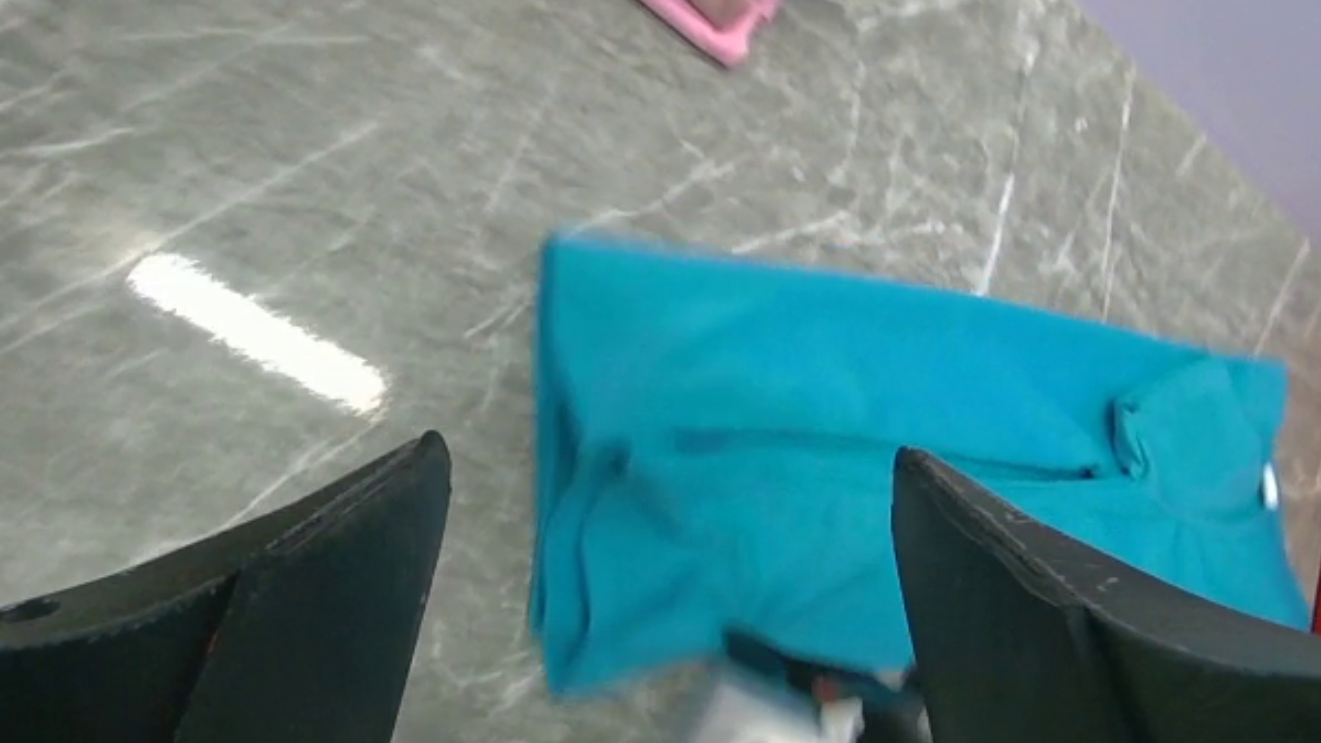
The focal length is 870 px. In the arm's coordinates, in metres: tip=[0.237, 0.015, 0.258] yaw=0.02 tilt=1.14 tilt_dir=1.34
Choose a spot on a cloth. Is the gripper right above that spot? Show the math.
Cloth: pixel (733, 404)
Where the gripper would land: (409, 500)
Error right in the image ~ 0.148 m
Error up in the image ~ 0.052 m
Image right, in the arm's axes = (cos(yaw), sin(yaw)) = (cos(0.02), sin(0.02)) = (1.000, 0.020)
Image up, in the arm's axes = (-sin(yaw), cos(yaw)) = (-0.020, 1.000)
Move = error right * image right + error up * image up = 0.148 * (1.000, 0.020) + 0.052 * (-0.020, 1.000) = (0.147, 0.055) m
Goal = tip + move = (0.237, 0.015) + (0.147, 0.055) = (0.384, 0.070) m
Length of the move = sqrt(0.147**2 + 0.055**2) = 0.157 m
Lined up (within 0.02 m)? 0.157 >= 0.02, so no
